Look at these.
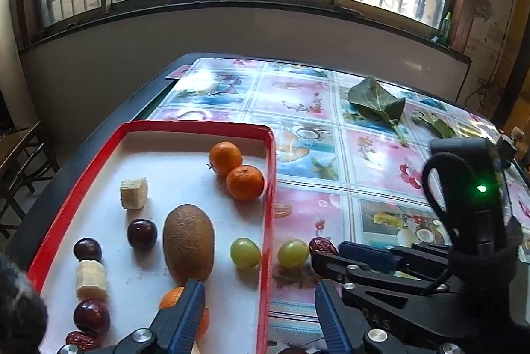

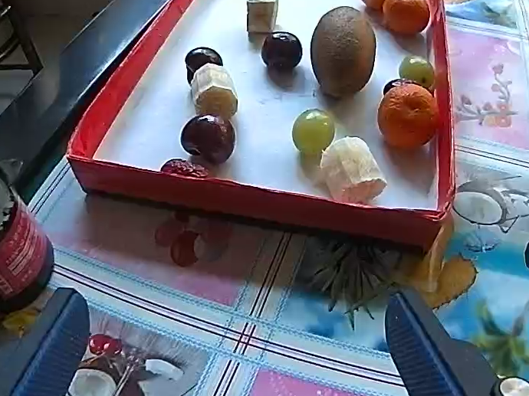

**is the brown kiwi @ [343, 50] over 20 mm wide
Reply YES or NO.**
YES

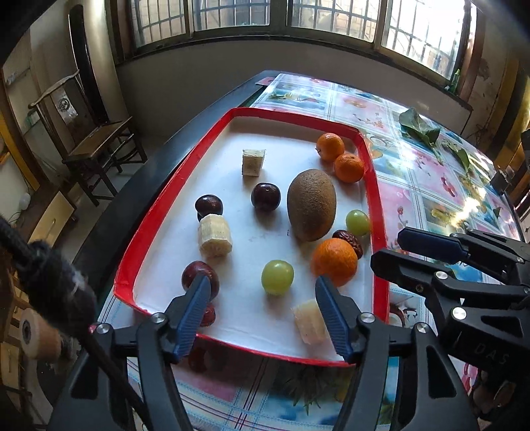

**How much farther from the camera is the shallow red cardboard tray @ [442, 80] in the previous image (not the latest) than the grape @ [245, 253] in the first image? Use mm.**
67

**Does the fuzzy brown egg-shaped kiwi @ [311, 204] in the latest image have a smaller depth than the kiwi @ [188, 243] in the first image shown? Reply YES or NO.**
YES

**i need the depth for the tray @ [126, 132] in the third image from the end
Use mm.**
299

